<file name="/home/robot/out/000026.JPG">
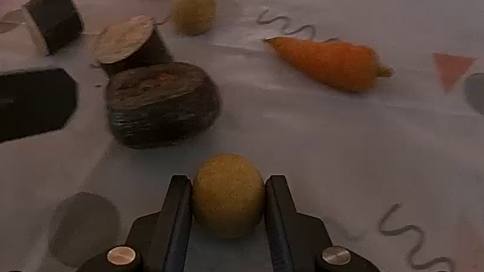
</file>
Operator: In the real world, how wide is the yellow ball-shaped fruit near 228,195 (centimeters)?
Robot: 2.2 cm
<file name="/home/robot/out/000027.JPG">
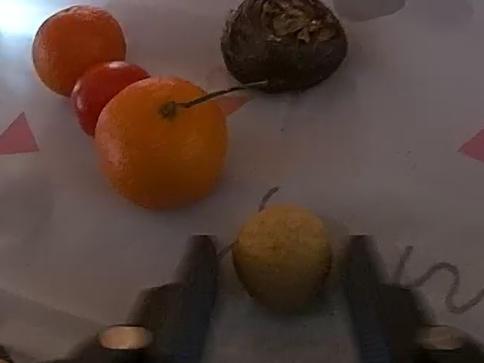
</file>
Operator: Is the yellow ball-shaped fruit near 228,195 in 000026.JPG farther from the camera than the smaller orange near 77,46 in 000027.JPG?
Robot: no
